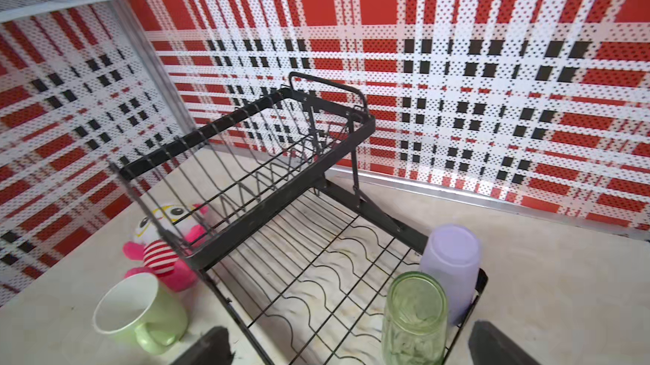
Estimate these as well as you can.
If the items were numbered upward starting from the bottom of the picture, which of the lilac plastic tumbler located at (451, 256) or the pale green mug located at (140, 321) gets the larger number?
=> the lilac plastic tumbler
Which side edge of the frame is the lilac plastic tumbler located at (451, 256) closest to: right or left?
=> right
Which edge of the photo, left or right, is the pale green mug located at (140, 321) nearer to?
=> left
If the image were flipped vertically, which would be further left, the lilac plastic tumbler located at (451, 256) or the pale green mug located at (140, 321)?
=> the pale green mug
